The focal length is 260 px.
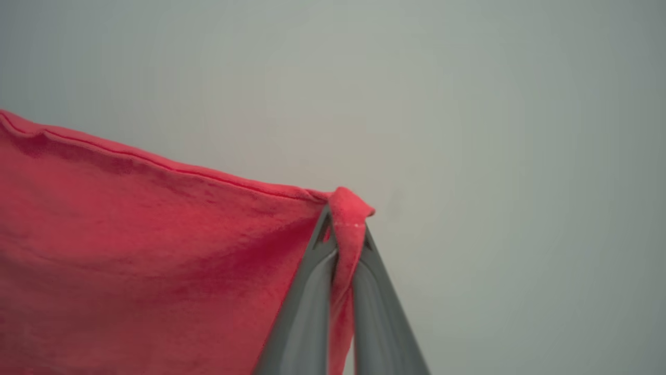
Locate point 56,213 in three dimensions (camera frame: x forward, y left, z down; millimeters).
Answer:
(172, 193, 19)

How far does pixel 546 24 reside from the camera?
30.0cm

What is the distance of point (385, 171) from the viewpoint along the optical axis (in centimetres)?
33.1

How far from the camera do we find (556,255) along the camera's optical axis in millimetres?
322

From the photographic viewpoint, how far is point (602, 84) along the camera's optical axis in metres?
0.306

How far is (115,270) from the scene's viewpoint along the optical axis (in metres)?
0.177

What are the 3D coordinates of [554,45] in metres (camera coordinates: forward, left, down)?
(0.301, -0.273, -0.172)

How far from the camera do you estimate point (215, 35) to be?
33.9 cm

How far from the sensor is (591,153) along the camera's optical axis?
310 millimetres

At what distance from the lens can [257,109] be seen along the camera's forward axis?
339 mm

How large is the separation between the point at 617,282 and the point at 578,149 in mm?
183

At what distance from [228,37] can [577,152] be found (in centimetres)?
46.9

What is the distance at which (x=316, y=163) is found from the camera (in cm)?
34.4

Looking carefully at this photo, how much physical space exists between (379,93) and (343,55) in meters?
0.064

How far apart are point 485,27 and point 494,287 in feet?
1.082

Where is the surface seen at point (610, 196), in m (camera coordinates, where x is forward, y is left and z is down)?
(0.313, -0.357, 0.013)

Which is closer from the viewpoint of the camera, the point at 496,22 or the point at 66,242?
the point at 66,242

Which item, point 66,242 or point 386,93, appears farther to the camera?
point 386,93

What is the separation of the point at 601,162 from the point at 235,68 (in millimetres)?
485

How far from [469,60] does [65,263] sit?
0.431 m
